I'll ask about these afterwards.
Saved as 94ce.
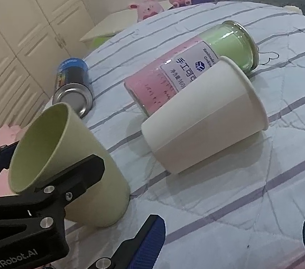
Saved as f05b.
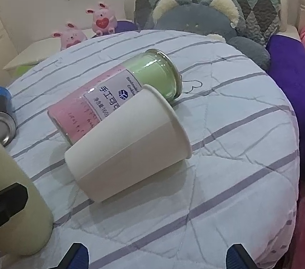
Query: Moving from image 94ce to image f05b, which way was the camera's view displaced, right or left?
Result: right
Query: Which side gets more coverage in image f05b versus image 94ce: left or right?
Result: right
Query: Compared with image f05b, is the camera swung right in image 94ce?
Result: no
